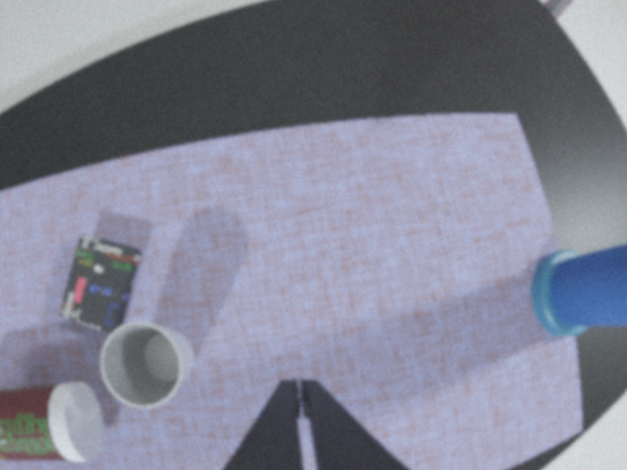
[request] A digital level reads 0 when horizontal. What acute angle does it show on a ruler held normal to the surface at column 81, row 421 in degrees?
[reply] around 0 deg
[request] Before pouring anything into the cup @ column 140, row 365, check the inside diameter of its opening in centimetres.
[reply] around 5.4 cm
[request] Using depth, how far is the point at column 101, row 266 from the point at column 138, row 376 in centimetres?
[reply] around 9.5 cm
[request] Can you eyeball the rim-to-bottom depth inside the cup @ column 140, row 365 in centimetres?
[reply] around 7.3 cm
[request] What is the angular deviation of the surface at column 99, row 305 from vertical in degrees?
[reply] around 90 deg
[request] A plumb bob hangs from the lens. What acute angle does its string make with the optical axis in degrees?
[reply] around 15 deg
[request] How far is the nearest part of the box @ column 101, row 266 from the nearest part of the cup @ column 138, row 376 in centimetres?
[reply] around 2.2 cm
